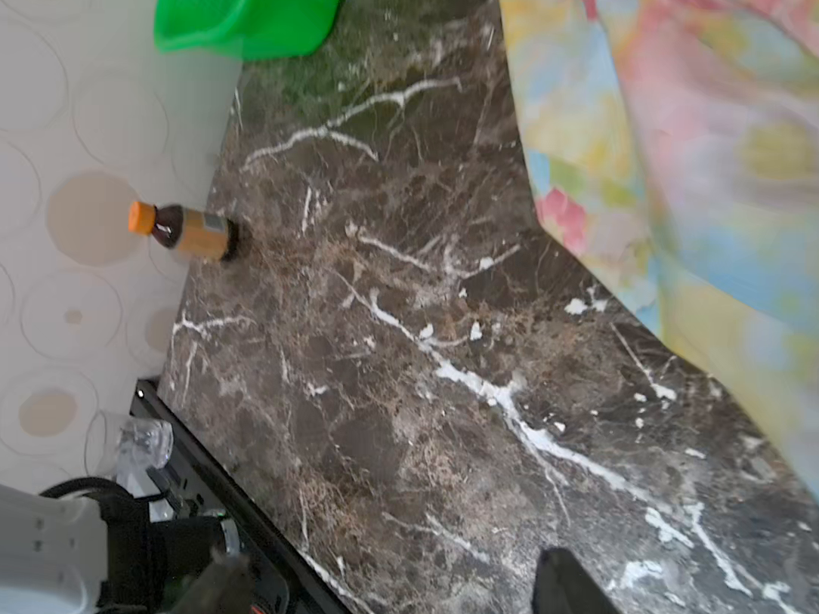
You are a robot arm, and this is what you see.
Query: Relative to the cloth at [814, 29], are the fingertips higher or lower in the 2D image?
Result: In the 2D image, the fingertips appear lower than the cloth at [814, 29].
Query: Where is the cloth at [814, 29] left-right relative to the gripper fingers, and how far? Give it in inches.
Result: 6.3 in to the right, approximately.
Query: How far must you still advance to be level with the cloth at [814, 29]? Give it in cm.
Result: It's 14.9 cm.
